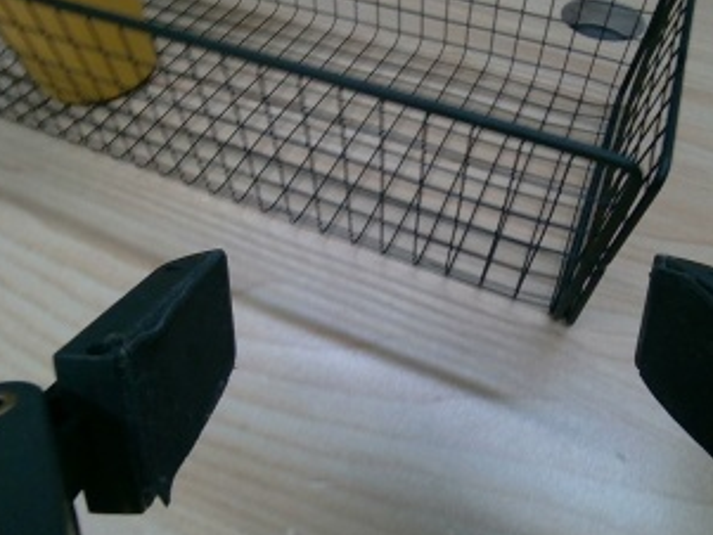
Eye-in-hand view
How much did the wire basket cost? The photo can't show what the wire basket cost.
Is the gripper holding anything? No, there is nothing between the gripper's fingers.
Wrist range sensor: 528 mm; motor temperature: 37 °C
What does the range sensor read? The wrist range sensor reads 528 mm.
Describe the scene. A dark wire mesh basket sits on a pale wood-grain surface, with a yellow object at the upper left. Two dark gripper fingers reach in from the left and right edges. A round grey piece is visible on the surface near the top right.
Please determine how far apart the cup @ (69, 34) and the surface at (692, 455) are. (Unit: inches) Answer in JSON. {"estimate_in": 11.2}
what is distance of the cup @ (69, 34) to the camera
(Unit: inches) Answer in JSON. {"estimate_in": 8.9}
